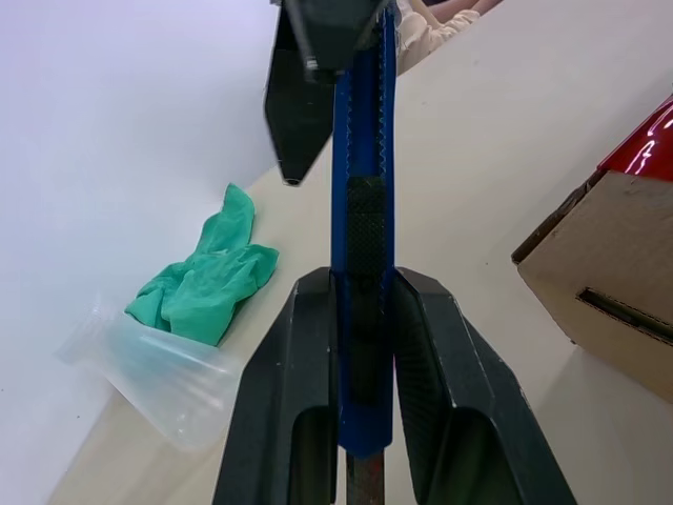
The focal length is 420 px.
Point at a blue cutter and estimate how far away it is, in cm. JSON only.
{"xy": [359, 137], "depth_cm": 9.1}
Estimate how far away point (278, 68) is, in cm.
11.4
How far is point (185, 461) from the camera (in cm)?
34.7
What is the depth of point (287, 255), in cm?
48.5
